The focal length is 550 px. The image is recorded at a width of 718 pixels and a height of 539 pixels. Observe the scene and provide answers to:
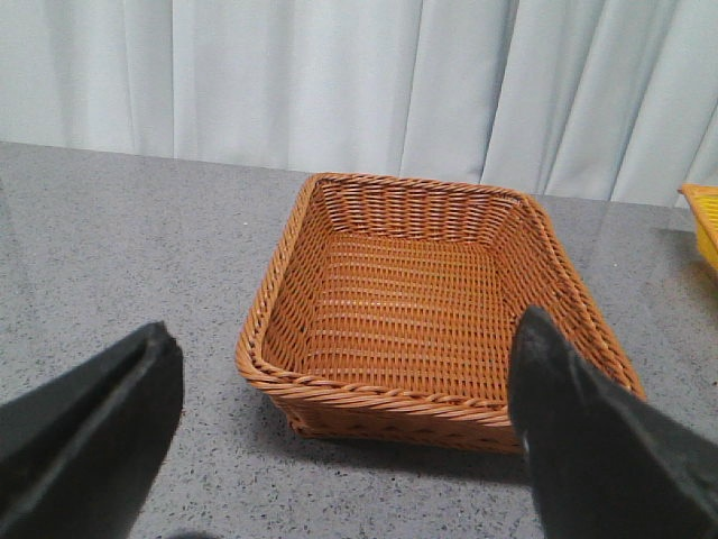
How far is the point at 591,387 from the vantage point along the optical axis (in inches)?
3.30

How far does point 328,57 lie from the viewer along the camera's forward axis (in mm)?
711

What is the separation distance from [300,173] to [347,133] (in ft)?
0.285

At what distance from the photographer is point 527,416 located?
0.328 feet

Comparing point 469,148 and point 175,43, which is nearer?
point 175,43

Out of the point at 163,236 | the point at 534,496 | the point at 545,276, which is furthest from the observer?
the point at 163,236

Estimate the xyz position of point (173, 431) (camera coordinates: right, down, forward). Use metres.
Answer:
(-0.034, 0.034, 0.100)

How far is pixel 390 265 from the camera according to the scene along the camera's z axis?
1.785 ft

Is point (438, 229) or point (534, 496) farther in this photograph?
point (438, 229)

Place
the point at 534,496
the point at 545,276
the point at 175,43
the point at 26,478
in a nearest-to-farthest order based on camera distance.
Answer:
the point at 26,478
the point at 534,496
the point at 545,276
the point at 175,43

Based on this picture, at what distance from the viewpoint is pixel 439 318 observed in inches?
18.50

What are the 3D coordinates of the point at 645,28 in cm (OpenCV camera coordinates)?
(35.5, -26.8, 69.0)

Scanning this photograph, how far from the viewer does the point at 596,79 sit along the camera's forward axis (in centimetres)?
70.9

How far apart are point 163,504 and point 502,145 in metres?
0.602

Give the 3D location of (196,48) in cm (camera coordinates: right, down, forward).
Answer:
(-20.5, -24.6, 69.7)

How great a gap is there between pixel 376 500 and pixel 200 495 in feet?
0.328

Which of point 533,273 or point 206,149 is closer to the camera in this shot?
point 533,273

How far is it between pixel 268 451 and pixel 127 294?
21.4 cm

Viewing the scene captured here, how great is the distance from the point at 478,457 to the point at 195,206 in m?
0.438

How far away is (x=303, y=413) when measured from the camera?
1.078 ft

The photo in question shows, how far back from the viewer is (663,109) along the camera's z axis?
2.371 feet

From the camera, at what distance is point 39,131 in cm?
75.9

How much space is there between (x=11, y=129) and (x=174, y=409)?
815 mm
